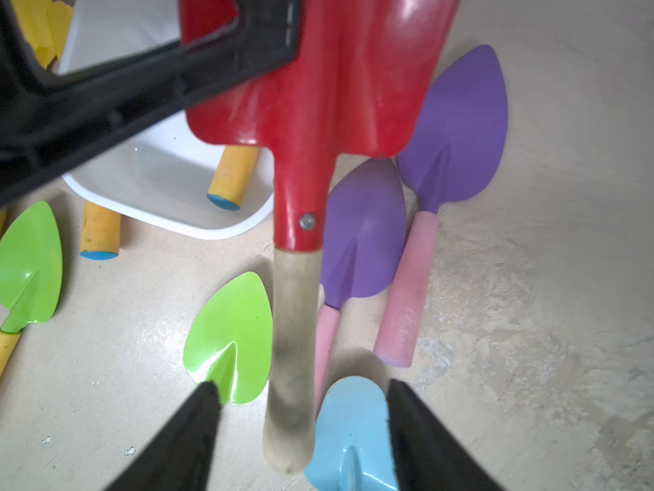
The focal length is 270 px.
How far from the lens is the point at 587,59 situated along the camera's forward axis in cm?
23.1

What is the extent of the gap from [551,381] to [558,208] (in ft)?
0.396

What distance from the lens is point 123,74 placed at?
57mm

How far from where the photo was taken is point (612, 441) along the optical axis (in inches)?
8.73

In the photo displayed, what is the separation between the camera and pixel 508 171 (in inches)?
9.03

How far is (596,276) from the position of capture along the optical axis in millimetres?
226

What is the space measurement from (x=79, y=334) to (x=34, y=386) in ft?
0.210

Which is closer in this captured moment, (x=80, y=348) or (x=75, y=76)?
(x=75, y=76)

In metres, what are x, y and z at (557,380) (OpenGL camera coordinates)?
(0.169, -0.093, -0.223)

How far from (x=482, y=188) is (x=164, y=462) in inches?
9.62

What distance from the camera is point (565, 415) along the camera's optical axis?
22.3cm

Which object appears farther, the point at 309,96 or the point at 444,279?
the point at 444,279

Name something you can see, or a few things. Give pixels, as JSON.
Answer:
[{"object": "pale wooden handle", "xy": [292, 340]}]

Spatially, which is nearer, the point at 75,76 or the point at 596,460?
the point at 75,76

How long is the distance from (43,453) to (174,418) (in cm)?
29.4

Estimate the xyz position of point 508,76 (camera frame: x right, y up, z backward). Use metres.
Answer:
(0.142, 0.125, -0.232)

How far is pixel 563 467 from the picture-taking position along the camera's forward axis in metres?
0.221

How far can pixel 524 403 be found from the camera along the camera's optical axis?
0.223 meters
